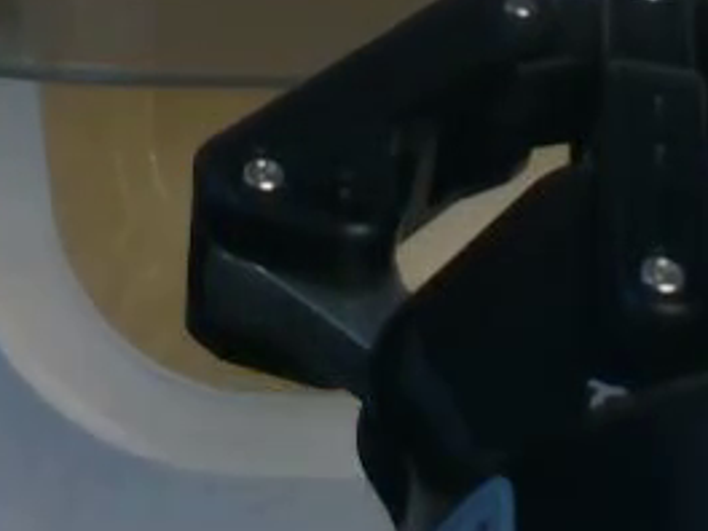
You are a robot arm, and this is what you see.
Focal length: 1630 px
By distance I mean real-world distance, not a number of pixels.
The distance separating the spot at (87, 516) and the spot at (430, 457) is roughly 42.3 cm.
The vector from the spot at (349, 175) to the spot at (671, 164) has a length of 3.1 cm.
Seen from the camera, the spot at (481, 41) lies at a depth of 17.3 cm.
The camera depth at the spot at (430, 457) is 13.5 cm.
